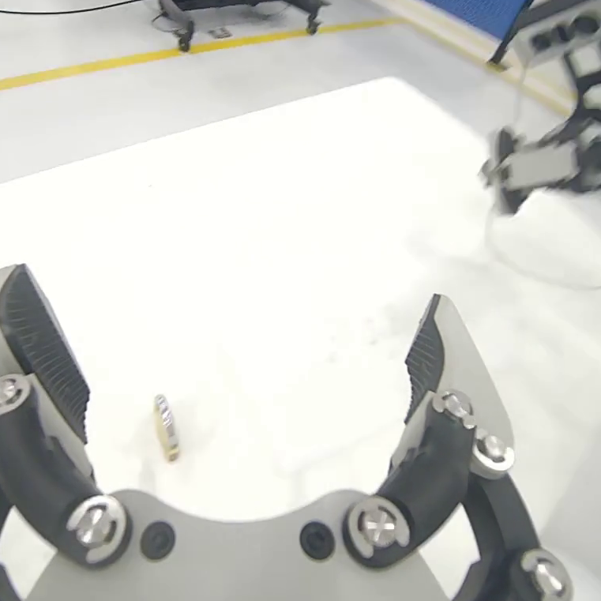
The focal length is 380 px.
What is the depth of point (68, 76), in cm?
175.0
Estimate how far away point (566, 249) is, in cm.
52.8
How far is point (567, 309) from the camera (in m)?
0.46
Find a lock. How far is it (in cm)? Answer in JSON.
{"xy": [167, 426], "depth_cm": 30.0}
